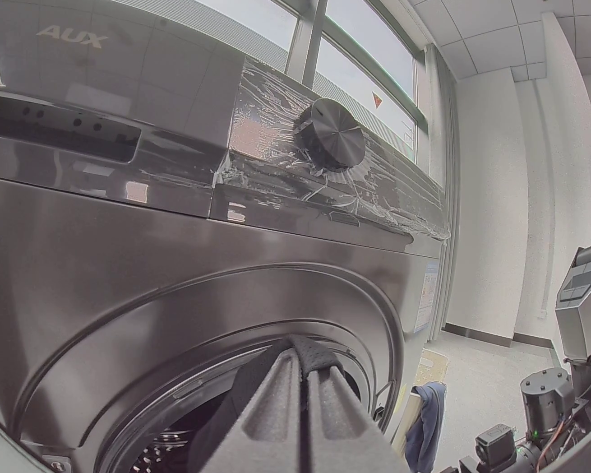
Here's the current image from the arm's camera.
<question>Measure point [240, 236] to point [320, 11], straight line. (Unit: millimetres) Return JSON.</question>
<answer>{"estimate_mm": 1540}</answer>
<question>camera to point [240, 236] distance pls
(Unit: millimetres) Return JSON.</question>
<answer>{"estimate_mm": 141}</answer>
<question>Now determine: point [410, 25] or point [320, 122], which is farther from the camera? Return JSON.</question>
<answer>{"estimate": "point [410, 25]"}</answer>
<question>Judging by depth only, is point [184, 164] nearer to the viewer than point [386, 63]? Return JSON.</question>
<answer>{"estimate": true}</answer>
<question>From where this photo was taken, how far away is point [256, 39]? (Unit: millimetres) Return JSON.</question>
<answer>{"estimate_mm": 925}</answer>
